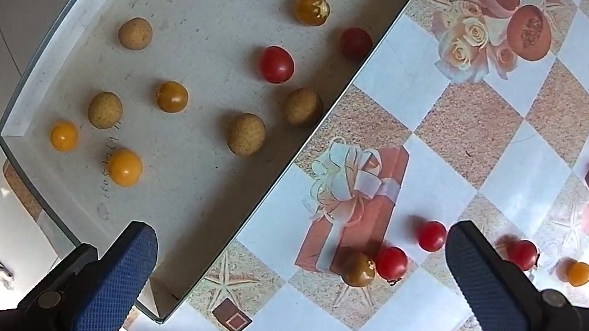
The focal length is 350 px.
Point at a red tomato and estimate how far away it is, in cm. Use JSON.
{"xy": [276, 64], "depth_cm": 21.3}
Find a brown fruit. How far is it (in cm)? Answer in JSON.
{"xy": [360, 271], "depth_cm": 20.1}
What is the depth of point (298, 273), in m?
0.222
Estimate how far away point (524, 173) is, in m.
0.216
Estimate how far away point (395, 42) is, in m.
0.234
